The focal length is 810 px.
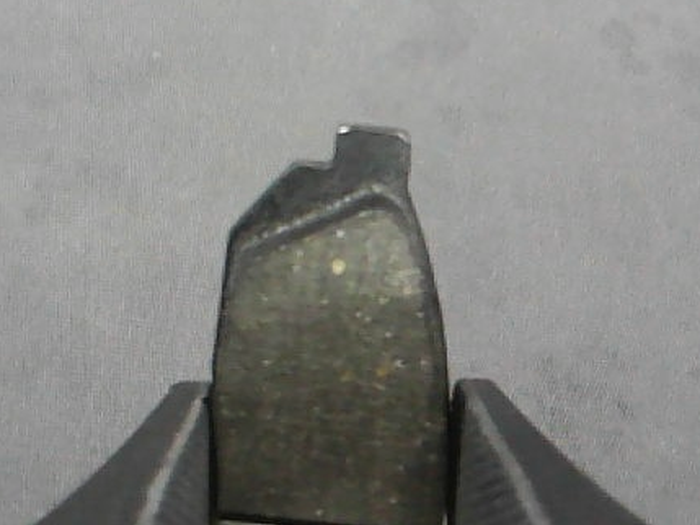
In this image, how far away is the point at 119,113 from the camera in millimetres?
464

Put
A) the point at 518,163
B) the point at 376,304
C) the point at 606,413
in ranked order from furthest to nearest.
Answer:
the point at 518,163 > the point at 606,413 > the point at 376,304

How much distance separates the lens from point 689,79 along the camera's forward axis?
1.517ft

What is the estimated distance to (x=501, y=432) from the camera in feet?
0.336

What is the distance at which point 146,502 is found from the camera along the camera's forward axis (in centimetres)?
8.6

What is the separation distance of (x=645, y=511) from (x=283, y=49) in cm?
31.8

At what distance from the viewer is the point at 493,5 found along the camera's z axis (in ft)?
1.639

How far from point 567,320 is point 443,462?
285 millimetres

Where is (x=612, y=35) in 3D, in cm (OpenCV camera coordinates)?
(15.6, -13.6, 48.2)

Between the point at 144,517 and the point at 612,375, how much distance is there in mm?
324

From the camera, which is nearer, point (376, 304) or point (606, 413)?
point (376, 304)

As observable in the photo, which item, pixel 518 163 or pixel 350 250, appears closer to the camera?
pixel 350 250

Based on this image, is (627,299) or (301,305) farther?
(627,299)

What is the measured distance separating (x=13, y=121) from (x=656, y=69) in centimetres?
37.1

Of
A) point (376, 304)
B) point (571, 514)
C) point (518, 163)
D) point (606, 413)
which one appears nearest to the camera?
point (571, 514)

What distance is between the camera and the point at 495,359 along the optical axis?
379 mm

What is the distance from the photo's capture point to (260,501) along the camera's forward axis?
0.383ft

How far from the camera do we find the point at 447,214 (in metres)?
0.420

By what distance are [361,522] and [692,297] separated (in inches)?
12.60

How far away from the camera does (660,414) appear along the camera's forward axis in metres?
0.365

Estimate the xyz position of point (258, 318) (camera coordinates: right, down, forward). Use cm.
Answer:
(-1.3, 0.8, 11.5)

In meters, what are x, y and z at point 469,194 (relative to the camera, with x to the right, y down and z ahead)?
(0.063, -0.036, 0.426)

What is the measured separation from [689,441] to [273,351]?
11.73 inches
